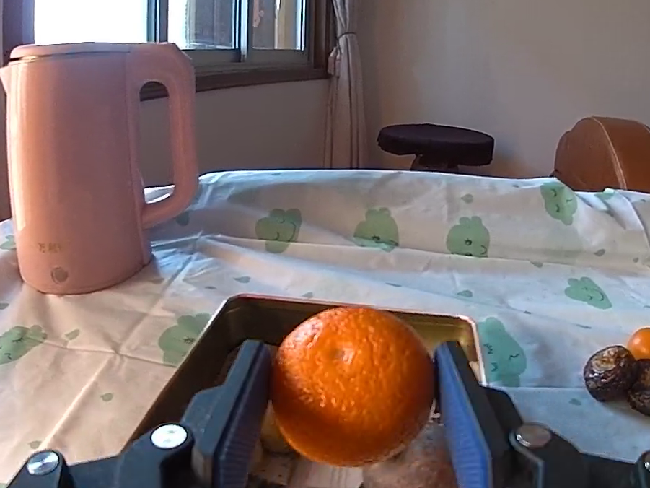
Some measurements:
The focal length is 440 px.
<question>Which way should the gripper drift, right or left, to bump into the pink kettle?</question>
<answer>left</answer>
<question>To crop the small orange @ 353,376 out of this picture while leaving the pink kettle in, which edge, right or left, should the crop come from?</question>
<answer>right</answer>
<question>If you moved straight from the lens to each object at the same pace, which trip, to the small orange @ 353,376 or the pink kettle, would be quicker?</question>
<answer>the small orange</answer>
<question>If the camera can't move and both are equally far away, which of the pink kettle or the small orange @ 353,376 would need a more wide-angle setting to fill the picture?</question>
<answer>the pink kettle</answer>
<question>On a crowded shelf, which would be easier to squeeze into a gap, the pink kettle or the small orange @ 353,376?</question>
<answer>the small orange</answer>
